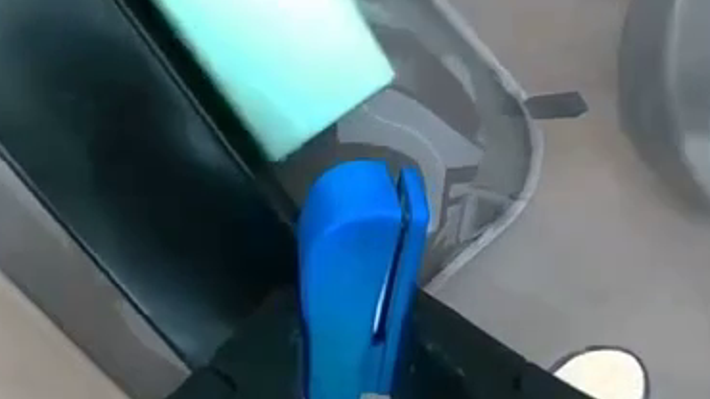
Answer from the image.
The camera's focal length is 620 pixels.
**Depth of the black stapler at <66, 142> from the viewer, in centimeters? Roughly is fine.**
Measured from the camera, the black stapler at <66, 142> is 9 cm away.

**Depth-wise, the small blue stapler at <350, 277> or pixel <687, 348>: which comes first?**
The nearer to the camera, of the small blue stapler at <350, 277> and pixel <687, 348>, is the small blue stapler at <350, 277>.

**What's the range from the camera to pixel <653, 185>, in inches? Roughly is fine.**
Relative to the camera, pixel <653, 185> sits at a depth of 6 in.

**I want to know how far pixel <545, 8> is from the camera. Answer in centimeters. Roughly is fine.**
The distance between the lens and pixel <545, 8> is 15 cm.

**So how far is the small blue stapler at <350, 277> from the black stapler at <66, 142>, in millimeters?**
Taking depth into account, the small blue stapler at <350, 277> and the black stapler at <66, 142> are 47 mm apart.

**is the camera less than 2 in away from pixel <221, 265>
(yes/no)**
no

